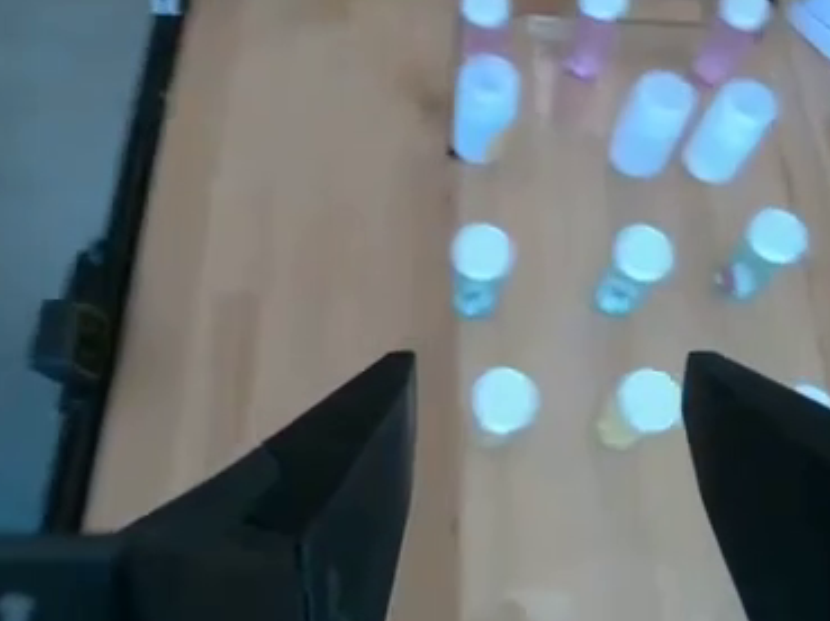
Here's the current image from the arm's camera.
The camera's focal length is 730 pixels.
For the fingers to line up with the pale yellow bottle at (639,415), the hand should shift 6 centimeters to the right.
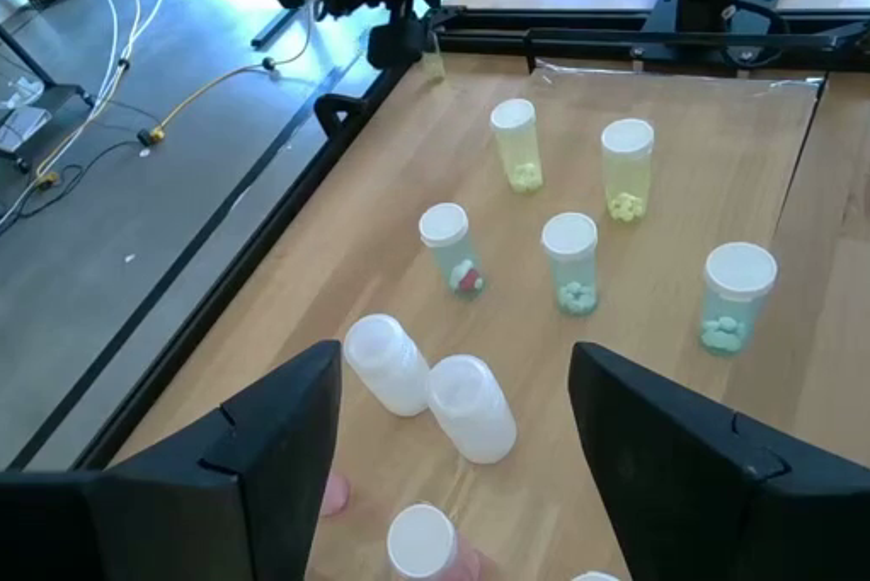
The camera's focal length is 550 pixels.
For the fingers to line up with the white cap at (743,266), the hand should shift 13 centimeters to the right.
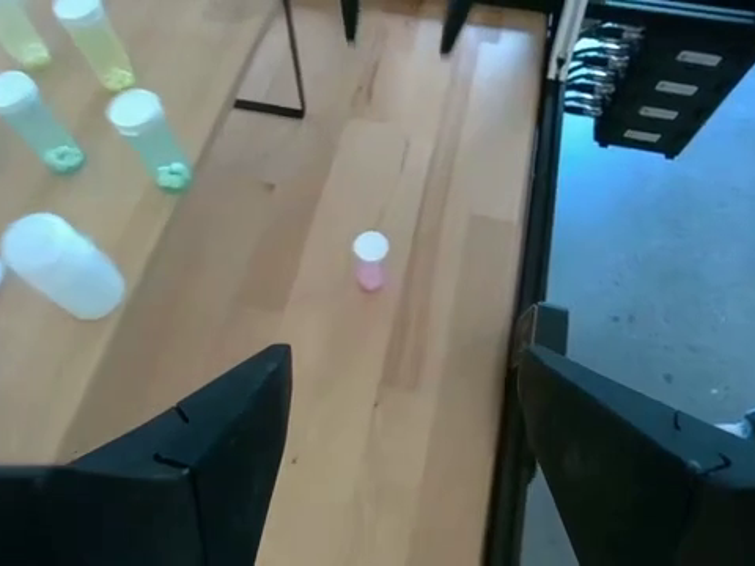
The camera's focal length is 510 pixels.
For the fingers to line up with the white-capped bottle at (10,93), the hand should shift 20 centimeters to the left.
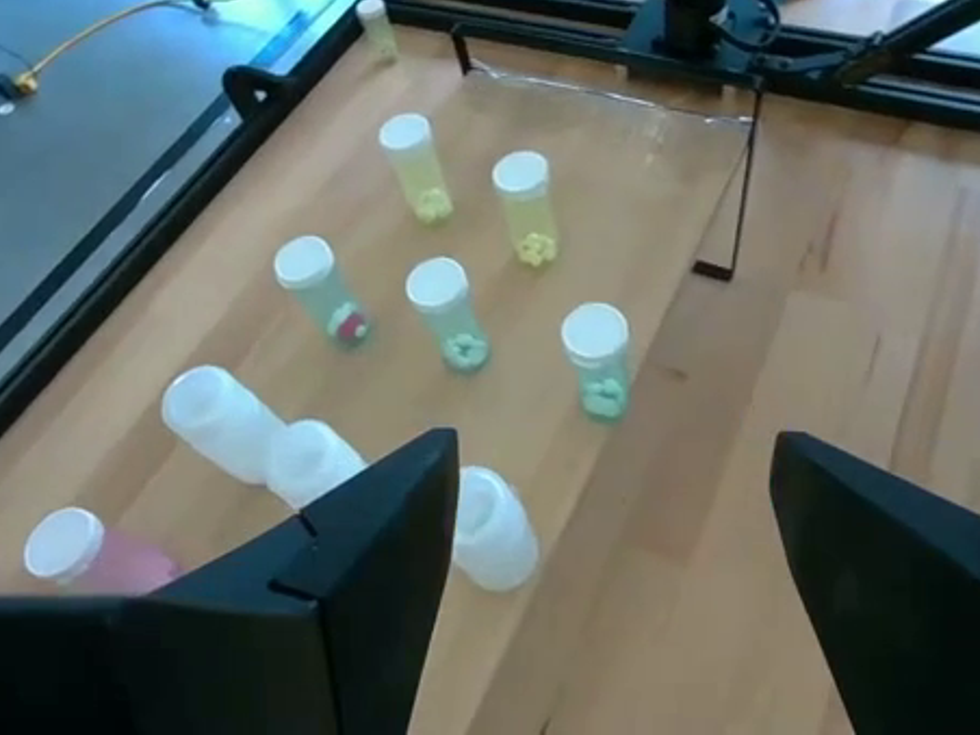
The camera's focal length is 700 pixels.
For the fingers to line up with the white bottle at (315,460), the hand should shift 10 centimeters to the left.
